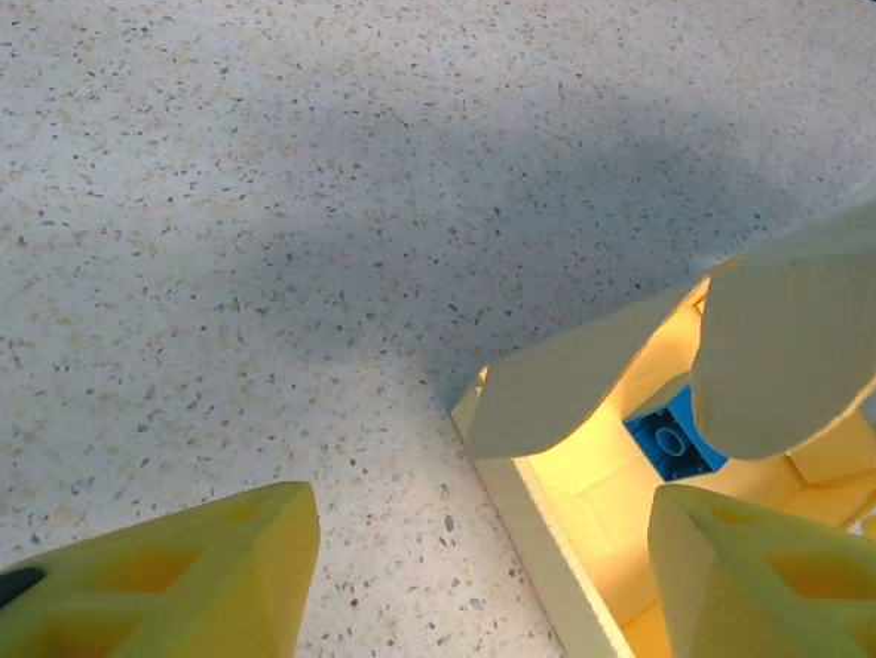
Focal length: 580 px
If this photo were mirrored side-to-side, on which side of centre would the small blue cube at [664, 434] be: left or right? left
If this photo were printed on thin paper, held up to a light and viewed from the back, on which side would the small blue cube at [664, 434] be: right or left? left
